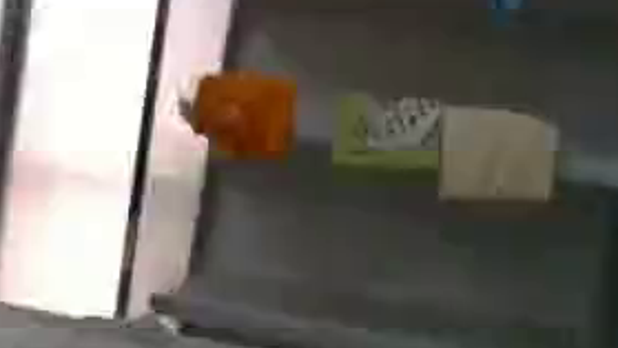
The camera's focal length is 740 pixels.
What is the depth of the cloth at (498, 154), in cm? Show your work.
Actual size ≈ 19.0 cm
Endpoints: (441, 152), (554, 156)
Apparent size = sqrt((554 - 441)^2 + (156 - 152)^2) = 113 px
Distance = focal length * actual size / apparent size = 740 * 19.0 / 113 = 124.4 cm
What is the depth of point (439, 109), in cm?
127.5
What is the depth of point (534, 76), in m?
1.610
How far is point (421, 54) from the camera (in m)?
1.647
